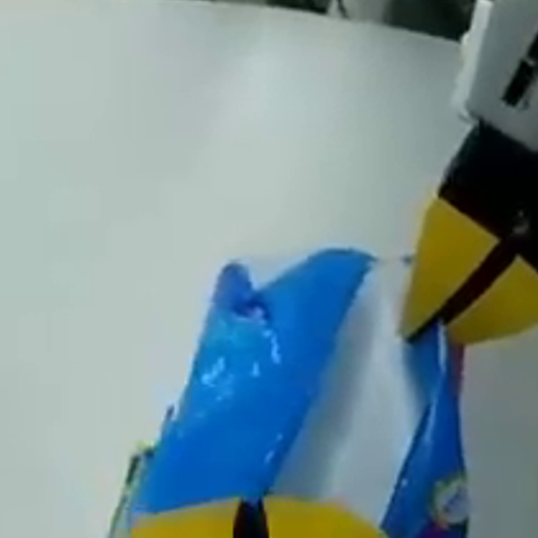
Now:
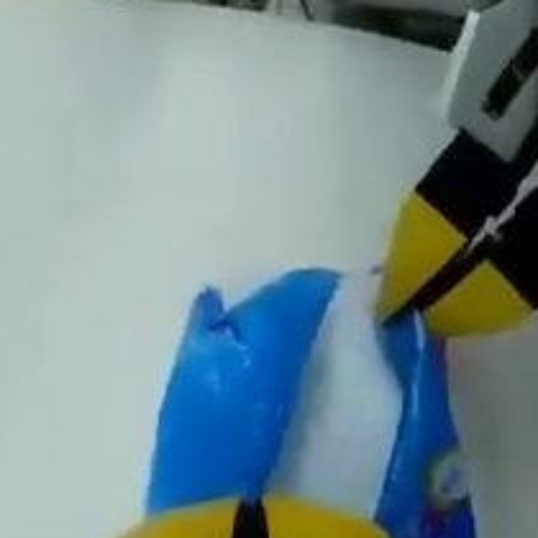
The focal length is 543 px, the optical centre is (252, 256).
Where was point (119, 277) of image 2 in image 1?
[204, 189]
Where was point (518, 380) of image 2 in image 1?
hidden
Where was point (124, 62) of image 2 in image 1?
[207, 53]
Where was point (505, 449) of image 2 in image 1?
hidden
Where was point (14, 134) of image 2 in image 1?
[132, 101]
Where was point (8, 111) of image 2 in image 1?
[127, 86]
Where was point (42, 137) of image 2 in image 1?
[152, 103]
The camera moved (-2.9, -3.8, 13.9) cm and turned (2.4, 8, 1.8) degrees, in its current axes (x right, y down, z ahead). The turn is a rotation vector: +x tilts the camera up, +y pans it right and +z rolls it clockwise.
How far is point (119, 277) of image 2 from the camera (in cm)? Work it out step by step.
In image 1: (204, 189)
Lens distortion: small
Corrected for the turn = (204, 189) rotated by (-2.4, -8, -1.8) degrees = (125, 214)
Disparity in y = 214 − 277 = -63 px
Pixels from centre = 214 − 256 = -42 px
Depth = (focal length × move down − pixels from centre × move ahead) / disparity = (543 × (-3.8) − (-42) × 13.9) / (-63) = (-2063.4 − (-583.8)) / (-63) = -1479.6 / (-63) = 23.5 cm
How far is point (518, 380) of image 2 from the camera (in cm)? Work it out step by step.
In image 1: hidden, so can't triangulate
Depth ≈ 21.7 cm
